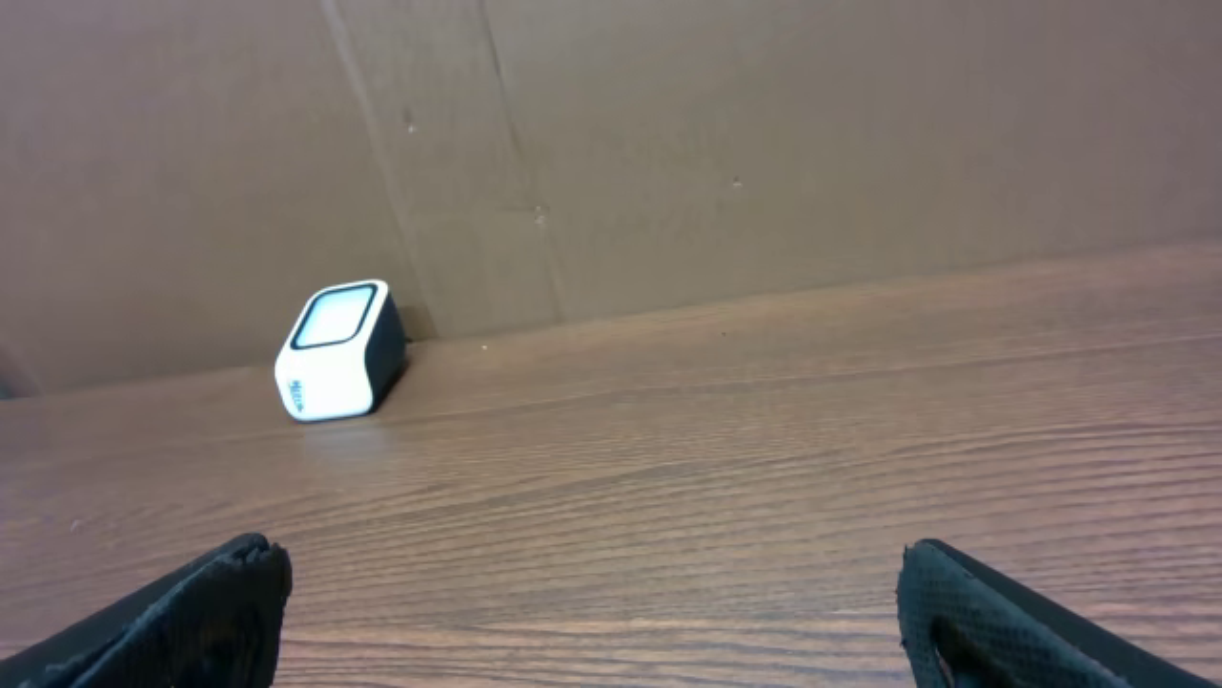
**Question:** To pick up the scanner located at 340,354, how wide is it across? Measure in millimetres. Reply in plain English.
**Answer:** The width across the scanner located at 340,354 works out to 120 mm.

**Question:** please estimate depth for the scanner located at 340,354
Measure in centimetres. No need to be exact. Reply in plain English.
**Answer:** The scanner located at 340,354 has a depth from the camera of 55 cm.

